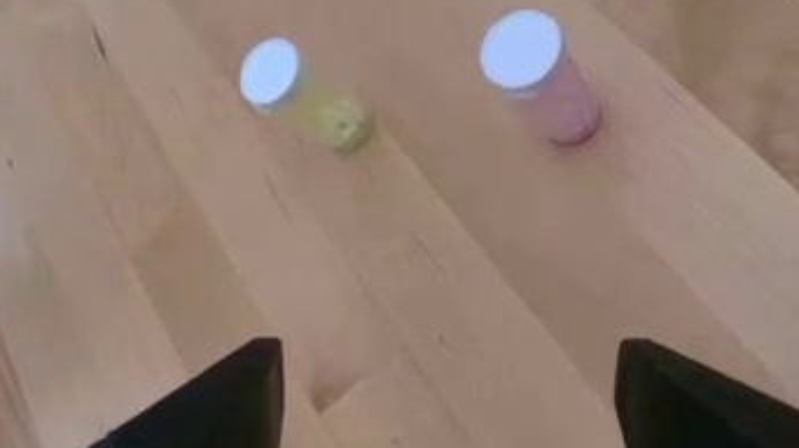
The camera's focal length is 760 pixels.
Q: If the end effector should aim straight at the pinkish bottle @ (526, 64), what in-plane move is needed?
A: Depth aside, aligning with the pinkish bottle @ (526, 64) needs a move of 33 mm to the right and 24 mm up.
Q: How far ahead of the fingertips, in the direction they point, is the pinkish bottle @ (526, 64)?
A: In the pointing direction, the distance still to close between the jaws and the pinkish bottle @ (526, 64) is 140 mm.
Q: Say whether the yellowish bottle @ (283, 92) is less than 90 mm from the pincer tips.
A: no
